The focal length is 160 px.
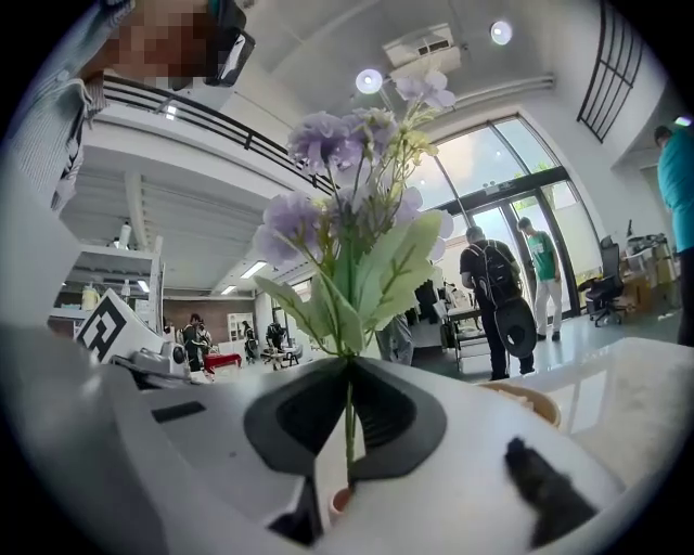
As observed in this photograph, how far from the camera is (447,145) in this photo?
118.64 inches

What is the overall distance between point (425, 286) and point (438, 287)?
0.23m

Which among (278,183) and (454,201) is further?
(454,201)

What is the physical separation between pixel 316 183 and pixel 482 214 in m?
3.29

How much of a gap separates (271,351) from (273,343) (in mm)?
274

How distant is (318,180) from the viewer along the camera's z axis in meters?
2.97

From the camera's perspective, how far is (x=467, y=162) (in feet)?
8.95

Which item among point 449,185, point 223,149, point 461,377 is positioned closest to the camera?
point 223,149

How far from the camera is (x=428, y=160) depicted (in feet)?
10.74

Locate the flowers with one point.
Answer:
[352,216]

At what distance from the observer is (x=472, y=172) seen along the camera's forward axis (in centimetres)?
268.0

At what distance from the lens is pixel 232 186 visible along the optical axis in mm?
1409

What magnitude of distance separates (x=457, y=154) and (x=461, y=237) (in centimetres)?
209.7

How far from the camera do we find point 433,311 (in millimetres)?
2588

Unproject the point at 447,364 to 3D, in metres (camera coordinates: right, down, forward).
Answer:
(1.474, 1.333, 2.091)

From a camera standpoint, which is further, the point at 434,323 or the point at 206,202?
the point at 434,323

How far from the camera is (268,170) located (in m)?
1.70

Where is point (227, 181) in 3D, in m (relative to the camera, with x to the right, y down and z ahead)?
(-1.282, -0.998, 1.332)
